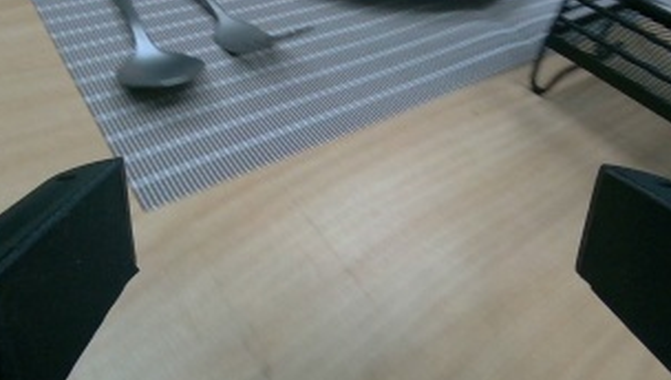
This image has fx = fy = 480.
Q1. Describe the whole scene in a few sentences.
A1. A light wooden surface has a grey placemat with white stripes on it, and metal utensils rest on the placemat. Part of a black wire rack stands at the upper right, and a dark object is partly visible at the top edge. Two black gripper fingers reach in from the left and right sides.

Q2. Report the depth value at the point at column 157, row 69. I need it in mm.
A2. Maybe 194 mm.

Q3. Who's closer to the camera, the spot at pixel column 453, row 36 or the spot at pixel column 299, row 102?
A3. It's the spot at pixel column 299, row 102.

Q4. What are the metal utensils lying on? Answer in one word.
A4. Placemat

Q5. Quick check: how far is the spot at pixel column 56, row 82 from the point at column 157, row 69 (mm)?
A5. About 42 mm, straight-line.

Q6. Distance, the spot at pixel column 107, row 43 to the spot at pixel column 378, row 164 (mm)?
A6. They're about 136 mm apart.

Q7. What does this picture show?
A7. It shows a robot gripper's view of a light wood surface with metal utensils on a striped grey placemat and a black wire rack nearby.

